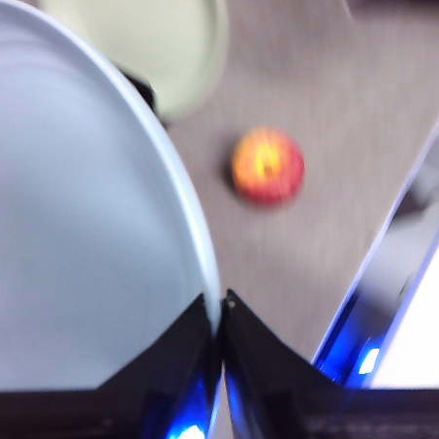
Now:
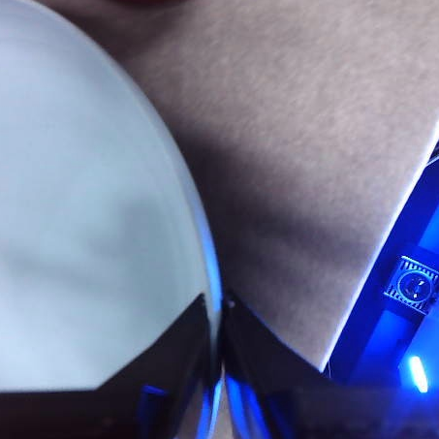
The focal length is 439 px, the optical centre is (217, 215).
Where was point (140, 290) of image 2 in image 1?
hidden
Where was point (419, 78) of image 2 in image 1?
[355, 260]
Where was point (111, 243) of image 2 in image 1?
hidden
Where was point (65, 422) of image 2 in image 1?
on the gripper
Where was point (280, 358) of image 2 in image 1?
on the gripper
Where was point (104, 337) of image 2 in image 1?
hidden
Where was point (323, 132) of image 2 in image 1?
[320, 273]
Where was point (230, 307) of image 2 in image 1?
on the gripper
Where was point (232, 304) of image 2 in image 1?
on the gripper
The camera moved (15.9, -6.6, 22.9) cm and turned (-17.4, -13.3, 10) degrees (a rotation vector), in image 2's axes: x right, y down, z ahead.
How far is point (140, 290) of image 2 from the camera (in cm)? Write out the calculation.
Same point in image 1: hidden, so can't triangulate
Depth ~ 16.4 cm
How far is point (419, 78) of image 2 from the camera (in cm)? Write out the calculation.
Same point in image 1: (355, 260)
Lens distortion: small
Without the rotation = (355, 260) rotated by (17.4, 13.3, -10) degrees = (478, 84)
Shift in x = 478 - 419 = 59 px
Pixels from centre = 478 - 217 = 261 px
Depth = (focal length * move right - pixels from centre * move ahead) / shift = (439 * 15.9 - 261 * 22.9) / 59 = (6980.1 - 5976.9) / 59 = 1003.2 / 59 = 17.0 cm
